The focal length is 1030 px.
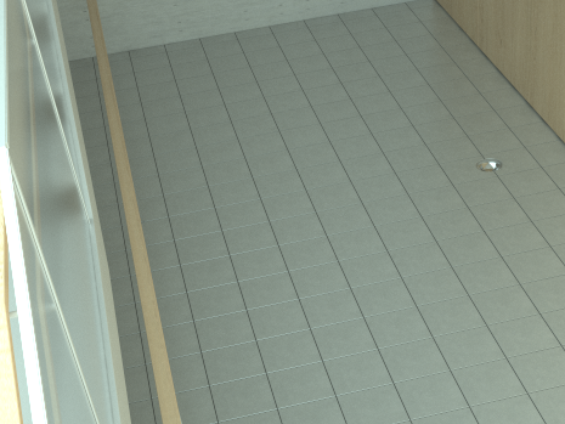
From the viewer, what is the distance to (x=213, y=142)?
828 cm

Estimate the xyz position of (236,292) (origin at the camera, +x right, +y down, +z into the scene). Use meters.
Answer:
(-0.29, 0.49, 6.48)

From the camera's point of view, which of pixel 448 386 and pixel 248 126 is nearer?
pixel 448 386

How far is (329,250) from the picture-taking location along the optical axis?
6.76 metres

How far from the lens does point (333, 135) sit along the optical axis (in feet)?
26.8

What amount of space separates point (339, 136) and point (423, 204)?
4.03 feet

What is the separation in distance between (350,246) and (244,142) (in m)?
1.76

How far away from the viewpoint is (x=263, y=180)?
302 inches

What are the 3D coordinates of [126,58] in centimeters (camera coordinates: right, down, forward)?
(-136, -128, 990)

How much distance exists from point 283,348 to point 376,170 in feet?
6.87

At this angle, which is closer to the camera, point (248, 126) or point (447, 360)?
point (447, 360)

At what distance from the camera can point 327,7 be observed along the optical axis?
33.5 feet

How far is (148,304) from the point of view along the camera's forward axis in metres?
4.91

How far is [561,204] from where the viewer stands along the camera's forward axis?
6.92 meters

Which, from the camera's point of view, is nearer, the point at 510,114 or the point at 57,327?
the point at 57,327

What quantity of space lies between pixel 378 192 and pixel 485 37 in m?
2.34

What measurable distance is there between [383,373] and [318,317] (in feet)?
2.22

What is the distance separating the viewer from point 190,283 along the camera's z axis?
21.7 feet

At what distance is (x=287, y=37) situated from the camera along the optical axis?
32.6 feet

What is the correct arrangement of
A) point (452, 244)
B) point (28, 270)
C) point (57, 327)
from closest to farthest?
1. point (28, 270)
2. point (57, 327)
3. point (452, 244)

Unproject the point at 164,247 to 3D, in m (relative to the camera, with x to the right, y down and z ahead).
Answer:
(-0.77, 0.24, 7.04)

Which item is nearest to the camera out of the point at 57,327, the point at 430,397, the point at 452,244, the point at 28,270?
the point at 28,270

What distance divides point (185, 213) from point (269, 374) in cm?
197
